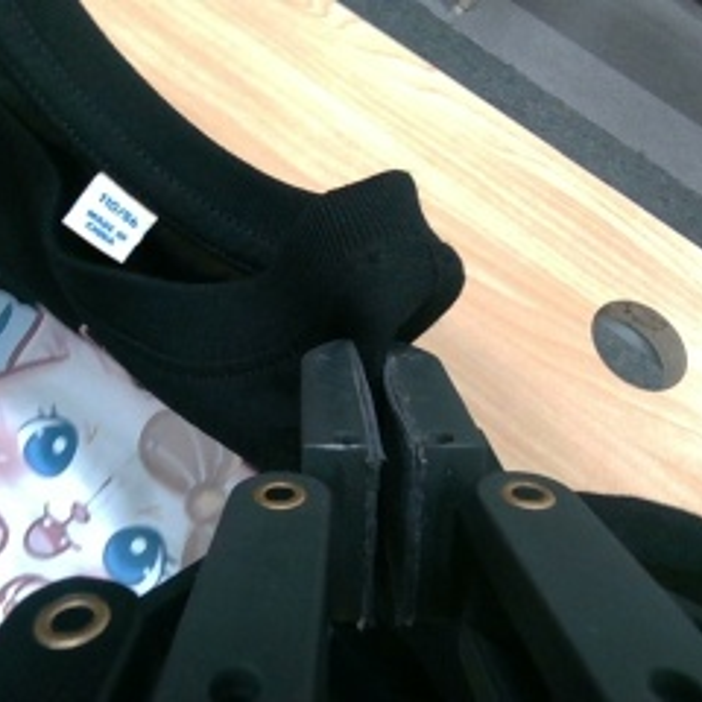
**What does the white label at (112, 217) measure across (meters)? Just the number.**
0.014

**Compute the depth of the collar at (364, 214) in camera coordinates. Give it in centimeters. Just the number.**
9.8

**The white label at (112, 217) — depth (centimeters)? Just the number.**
12.2

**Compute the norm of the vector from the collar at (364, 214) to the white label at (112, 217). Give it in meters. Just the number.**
0.052

